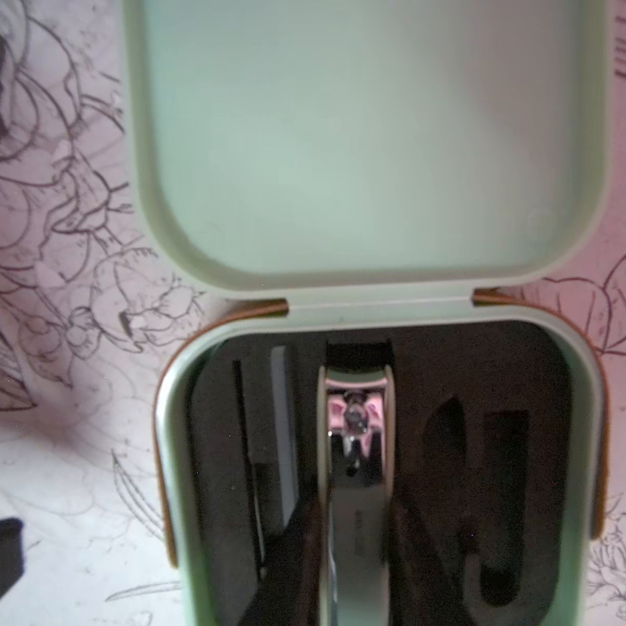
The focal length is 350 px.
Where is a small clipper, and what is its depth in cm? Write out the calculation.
Location: (353, 394)
Edges: (320, 496), (390, 495)
Apparent size = sqrt((390 - 320)^2 + (496 - 495)^2) = 70 px
Physical size: about 1.7 cm
Distance from the camera = focal length * physical size / apparent size = 350 * 1.7 / 70 = 8.5 cm
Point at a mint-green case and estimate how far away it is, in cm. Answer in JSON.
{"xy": [370, 151], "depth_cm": 8.8}
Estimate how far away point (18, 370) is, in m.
0.098
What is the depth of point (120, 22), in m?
0.085
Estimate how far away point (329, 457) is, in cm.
8.1
